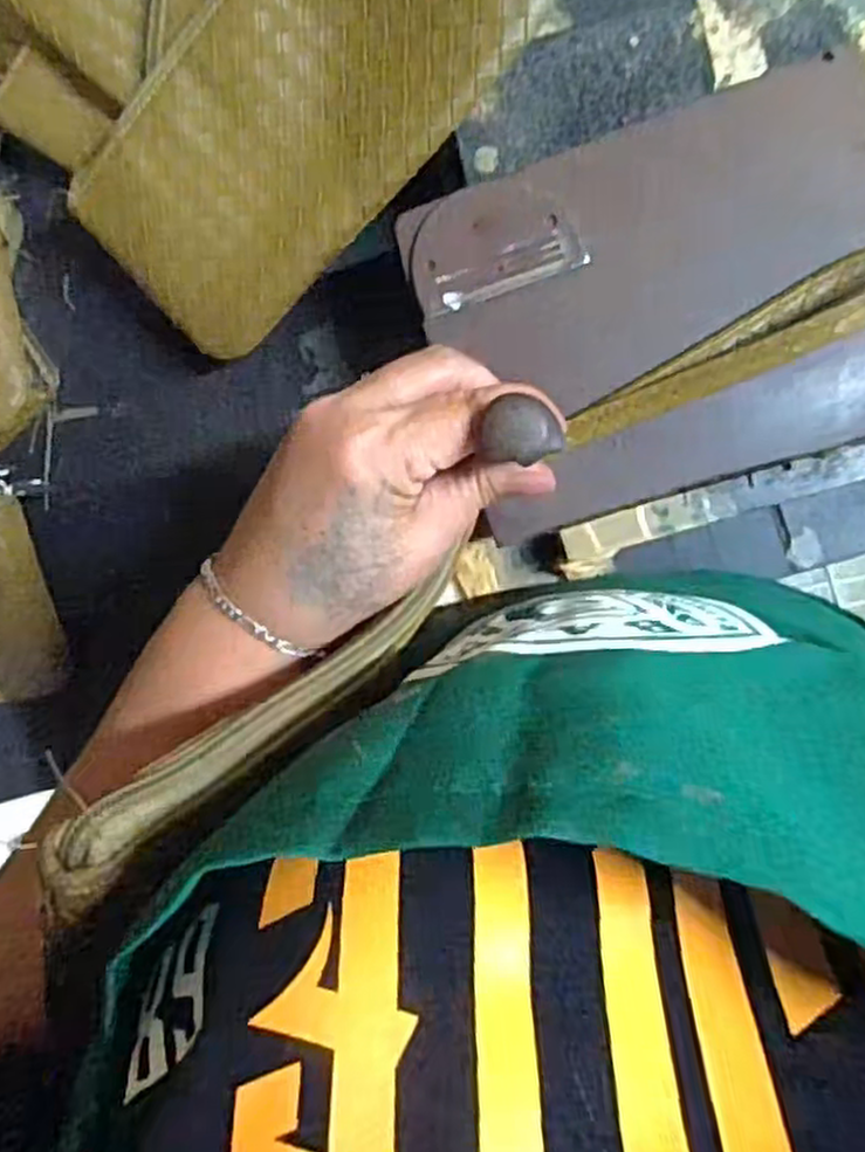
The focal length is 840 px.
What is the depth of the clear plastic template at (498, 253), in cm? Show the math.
Edges: (409, 277), (568, 220)
True size ≈ 6.4 cm
Size in pixels = √((568 - 409)² + (277 - 220)²) = 169 px
Distance from the camera = focal length · true size / size in pixels = 840 · 6.4 / 169 = 31.8 cm
